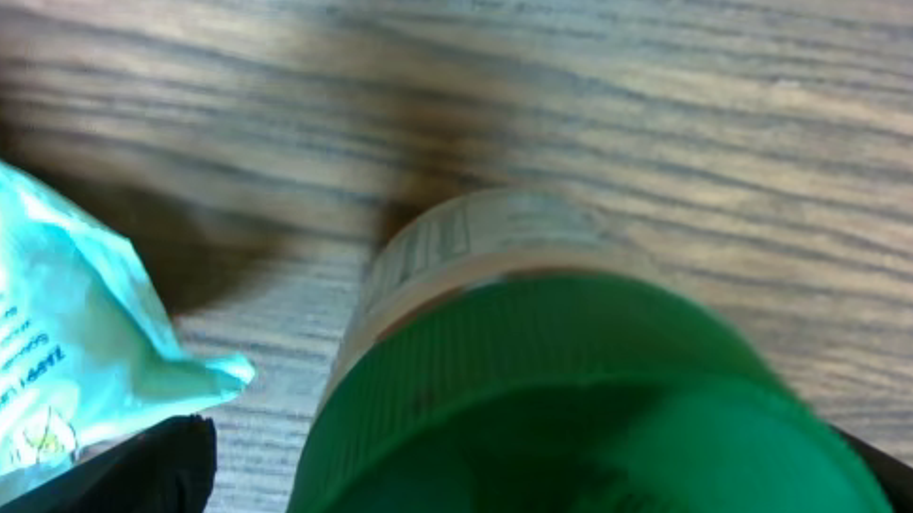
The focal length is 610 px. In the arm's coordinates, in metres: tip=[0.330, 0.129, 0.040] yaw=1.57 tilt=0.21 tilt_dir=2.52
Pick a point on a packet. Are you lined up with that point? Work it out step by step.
Packet: at (48, 364)
Going straight down, the gripper lands at: (476, 325)
Gap right in the picture ≈ -0.071 m
Gap up in the picture ≈ 0.011 m, after correcting for the viewing angle (in raw pixels, the point is below the landing spot)
Picture right, in the arm's axes = (cos(yaw), sin(yaw)) = (cos(1.57), sin(1.57)) = (0.001, 1.000)
Picture up, in the arm's axes = (-sin(yaw), cos(yaw)) = (-1.000, 0.001)
Move = gap right × picture right + gap up × picture up = -0.071 × (0.001, 1.000) + 0.011 × (-1.000, 0.001) = (-0.011, -0.071) m
Target = tip + move = (0.330, 0.129) + (-0.011, -0.071) = (0.319, 0.058) m
Distance to move = √((-0.011)² + (-0.071)²) = 0.072 m
Lined up (within 0.02 m)? 0.072 ≥ 0.02, so no
